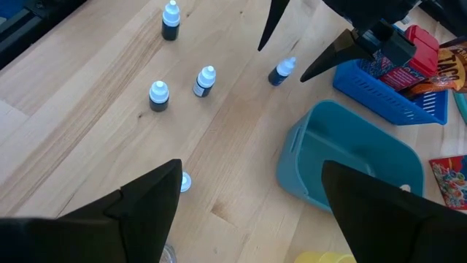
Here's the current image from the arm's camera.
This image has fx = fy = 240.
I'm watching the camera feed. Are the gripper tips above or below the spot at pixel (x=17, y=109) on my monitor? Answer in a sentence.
The gripper tips appear below the spot at pixel (x=17, y=109) in the image.
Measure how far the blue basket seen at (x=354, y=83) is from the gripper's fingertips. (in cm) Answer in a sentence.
The gap between the jaw tips and the blue basket seen at (x=354, y=83) is about 26 centimeters.
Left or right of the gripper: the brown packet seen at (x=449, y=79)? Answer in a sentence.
Compared with the jaws, the brown packet seen at (x=449, y=79) is off to the right.
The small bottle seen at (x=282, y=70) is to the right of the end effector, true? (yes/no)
yes
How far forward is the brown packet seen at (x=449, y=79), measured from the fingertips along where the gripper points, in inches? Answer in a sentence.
Counting only the direction the gripper points, the brown packet seen at (x=449, y=79) is ahead of the jaw tips by 8 inches.
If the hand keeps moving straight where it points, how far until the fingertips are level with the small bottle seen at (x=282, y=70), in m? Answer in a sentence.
The small bottle seen at (x=282, y=70) lies ahead of the gripper tips, along the gripper axis, by 0.19 meters.
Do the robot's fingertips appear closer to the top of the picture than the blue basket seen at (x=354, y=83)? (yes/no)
No.
